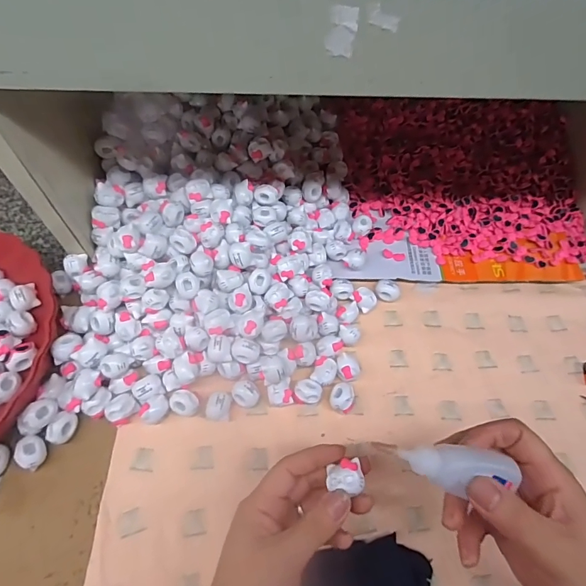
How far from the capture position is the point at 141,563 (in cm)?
30.9

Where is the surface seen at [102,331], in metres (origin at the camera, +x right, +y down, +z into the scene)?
(-0.172, 0.034, 0.364)

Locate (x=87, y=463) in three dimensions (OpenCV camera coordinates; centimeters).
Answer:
(-17.1, 14.1, 34.1)

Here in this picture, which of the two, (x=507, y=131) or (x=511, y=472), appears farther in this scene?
(x=507, y=131)

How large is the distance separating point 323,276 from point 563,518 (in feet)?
0.826

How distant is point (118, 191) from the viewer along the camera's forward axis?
1.270 ft

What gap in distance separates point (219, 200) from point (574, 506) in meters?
0.351

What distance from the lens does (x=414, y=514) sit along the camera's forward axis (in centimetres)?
33.4

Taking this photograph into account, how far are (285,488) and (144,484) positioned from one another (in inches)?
5.22

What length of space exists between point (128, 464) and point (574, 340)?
0.442 m

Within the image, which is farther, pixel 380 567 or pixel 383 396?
pixel 383 396

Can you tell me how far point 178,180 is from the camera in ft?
1.317

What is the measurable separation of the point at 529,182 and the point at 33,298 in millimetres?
553

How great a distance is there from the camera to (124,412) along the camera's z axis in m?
0.346

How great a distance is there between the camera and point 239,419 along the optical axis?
1.173 ft

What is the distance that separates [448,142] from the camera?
499 millimetres

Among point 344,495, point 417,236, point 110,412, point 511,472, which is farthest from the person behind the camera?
point 417,236

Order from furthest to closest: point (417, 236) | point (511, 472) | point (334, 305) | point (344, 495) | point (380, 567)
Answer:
point (417, 236) > point (334, 305) > point (380, 567) > point (344, 495) > point (511, 472)

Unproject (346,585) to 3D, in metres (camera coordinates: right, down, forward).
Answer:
(0.040, 0.215, 0.304)

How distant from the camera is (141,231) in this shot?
1.228ft

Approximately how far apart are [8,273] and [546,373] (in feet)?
1.791

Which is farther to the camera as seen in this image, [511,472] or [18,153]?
[18,153]

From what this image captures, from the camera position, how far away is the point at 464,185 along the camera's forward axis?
0.472 m
